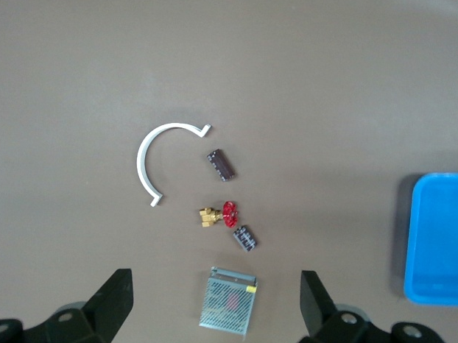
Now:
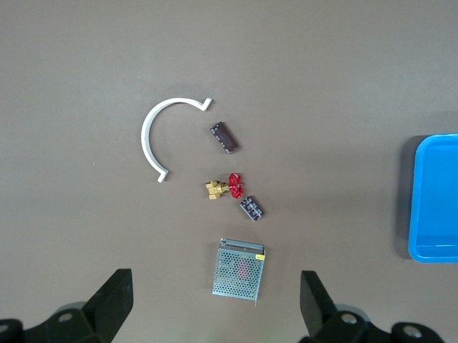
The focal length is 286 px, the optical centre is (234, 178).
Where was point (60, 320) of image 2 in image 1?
on the gripper
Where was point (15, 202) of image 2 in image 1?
[2, 218]
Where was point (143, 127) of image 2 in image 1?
[139, 150]
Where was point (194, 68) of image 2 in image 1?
[194, 95]
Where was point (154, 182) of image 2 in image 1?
[147, 205]
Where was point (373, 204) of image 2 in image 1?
[369, 240]
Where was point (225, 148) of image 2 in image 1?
[221, 175]
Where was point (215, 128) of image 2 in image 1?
[212, 155]
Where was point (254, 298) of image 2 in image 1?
[243, 332]
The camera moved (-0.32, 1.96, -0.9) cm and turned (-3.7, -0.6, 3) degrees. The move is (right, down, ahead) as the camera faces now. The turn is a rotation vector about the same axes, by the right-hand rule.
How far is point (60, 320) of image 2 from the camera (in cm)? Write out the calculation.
In image 1: it moves with the camera, so can't triangulate
Depth ≈ 10.2 cm
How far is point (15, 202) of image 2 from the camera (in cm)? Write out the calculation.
In image 1: (2, 218)
Lens distortion: small
With the camera's turn undone = (2, 218) rotated by (3.7, 0.6, -3) degrees = (11, 211)
Shift in y = 211 - 202 = 9 px, too small to triangulate
Depth ≈ 64.2 cm
